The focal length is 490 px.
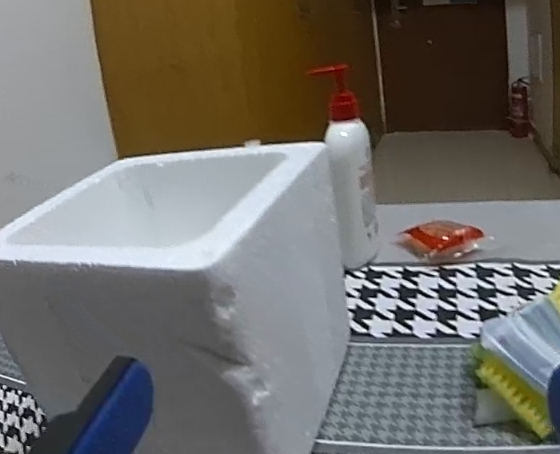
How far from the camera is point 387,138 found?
3.80m

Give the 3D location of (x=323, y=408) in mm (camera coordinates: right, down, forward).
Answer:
(27, 120, 308)

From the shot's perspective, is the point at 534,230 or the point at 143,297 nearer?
the point at 143,297

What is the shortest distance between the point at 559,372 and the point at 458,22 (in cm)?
391.0

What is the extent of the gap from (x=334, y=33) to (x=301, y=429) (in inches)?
101.17

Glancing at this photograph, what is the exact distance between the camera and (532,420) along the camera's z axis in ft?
0.81

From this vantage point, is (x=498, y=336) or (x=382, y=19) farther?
(x=382, y=19)

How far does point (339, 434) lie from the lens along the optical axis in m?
0.29

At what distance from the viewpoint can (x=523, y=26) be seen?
322.8cm

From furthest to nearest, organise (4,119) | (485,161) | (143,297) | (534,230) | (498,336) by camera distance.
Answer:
(485,161)
(4,119)
(534,230)
(498,336)
(143,297)

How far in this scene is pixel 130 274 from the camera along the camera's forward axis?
0.20 meters

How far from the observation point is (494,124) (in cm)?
362.9

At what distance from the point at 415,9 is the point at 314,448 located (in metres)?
3.82

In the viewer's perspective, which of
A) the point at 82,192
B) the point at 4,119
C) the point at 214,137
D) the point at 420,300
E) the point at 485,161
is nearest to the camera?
the point at 82,192

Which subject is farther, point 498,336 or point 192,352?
point 498,336

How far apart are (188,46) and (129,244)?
1.33 meters

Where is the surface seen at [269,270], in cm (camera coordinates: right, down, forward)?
(-0.5, 2.0, 23.1)

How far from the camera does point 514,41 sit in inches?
130.04

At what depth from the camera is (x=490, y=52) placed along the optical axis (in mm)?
3408

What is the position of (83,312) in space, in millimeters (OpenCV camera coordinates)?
(-95, 40, 220)

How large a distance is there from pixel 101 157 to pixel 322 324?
1.61m

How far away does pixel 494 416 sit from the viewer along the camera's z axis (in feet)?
0.89

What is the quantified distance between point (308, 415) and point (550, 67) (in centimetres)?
291.3
